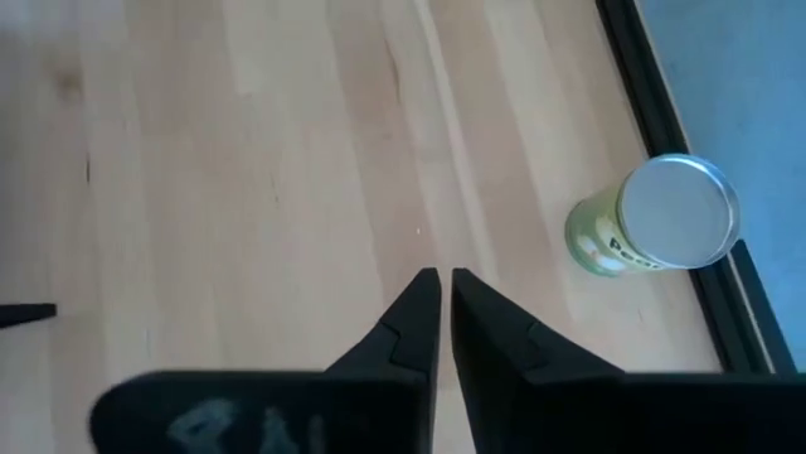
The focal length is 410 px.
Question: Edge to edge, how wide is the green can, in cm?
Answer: 6.5

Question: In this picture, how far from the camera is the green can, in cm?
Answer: 23.8

